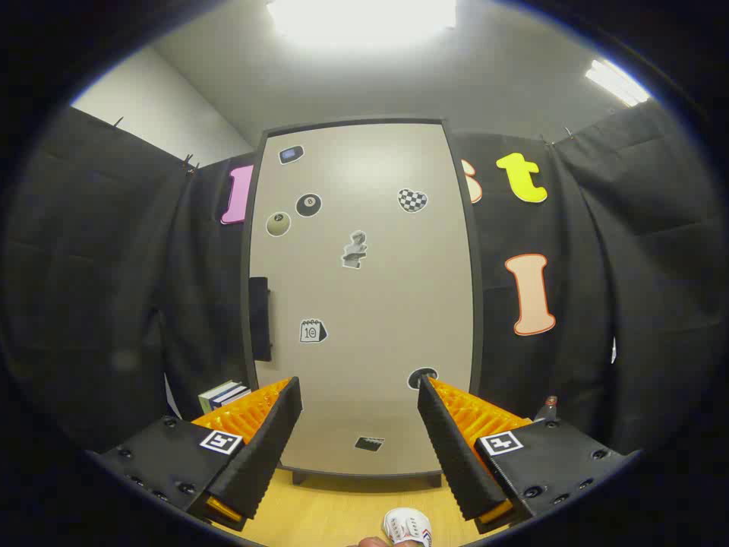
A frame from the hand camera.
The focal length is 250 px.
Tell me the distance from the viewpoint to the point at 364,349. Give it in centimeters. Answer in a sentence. In camera coordinates, the point at 364,349 has a depth of 34.9 cm.
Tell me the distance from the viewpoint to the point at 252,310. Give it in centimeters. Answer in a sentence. In camera coordinates, the point at 252,310 has a depth of 35.0 cm.
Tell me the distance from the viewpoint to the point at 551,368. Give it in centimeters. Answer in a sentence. In camera coordinates, the point at 551,368 has a depth of 66.3 cm.
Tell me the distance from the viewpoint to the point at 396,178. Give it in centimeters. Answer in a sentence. In camera coordinates, the point at 396,178 has a depth of 37.8 cm.
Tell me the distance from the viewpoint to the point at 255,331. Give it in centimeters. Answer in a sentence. In camera coordinates, the point at 255,331 has a depth of 34.6 cm.
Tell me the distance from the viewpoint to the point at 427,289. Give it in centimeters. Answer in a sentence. In camera coordinates, the point at 427,289 has a depth of 35.0 cm.
